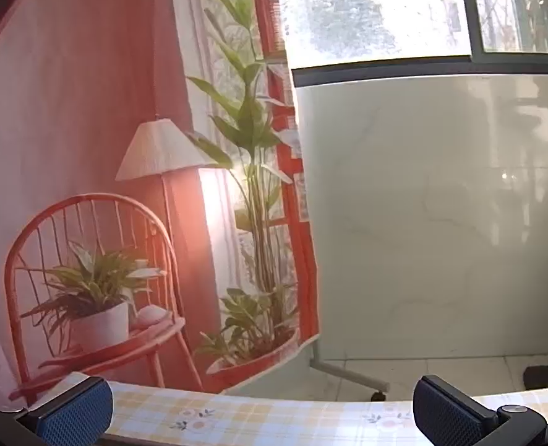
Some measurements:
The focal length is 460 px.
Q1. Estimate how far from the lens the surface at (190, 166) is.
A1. Around 42.4 in.

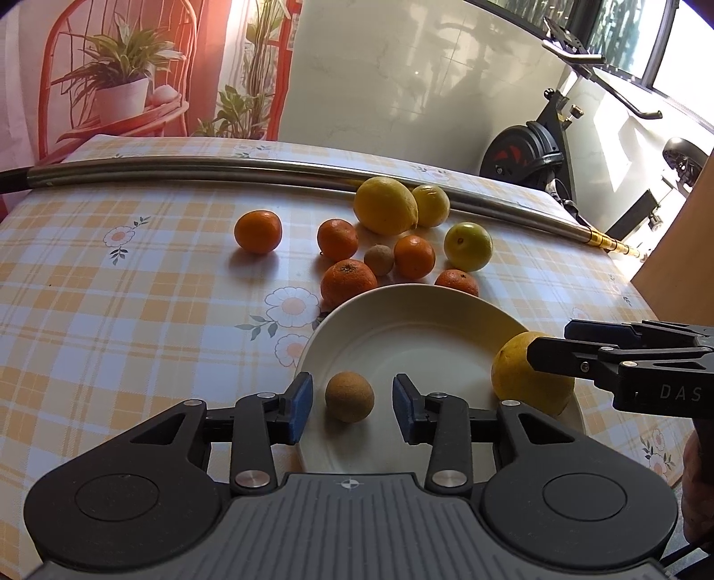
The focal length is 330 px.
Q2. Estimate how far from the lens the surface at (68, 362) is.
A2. Around 6.1 in.

